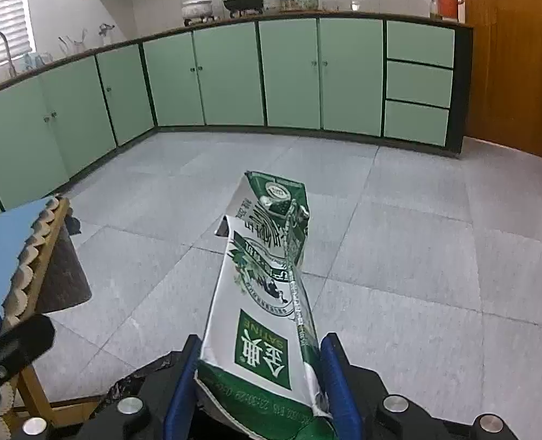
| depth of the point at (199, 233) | 1.24 meters. |
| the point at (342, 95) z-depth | 1.80 meters. |
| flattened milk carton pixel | (267, 299) |
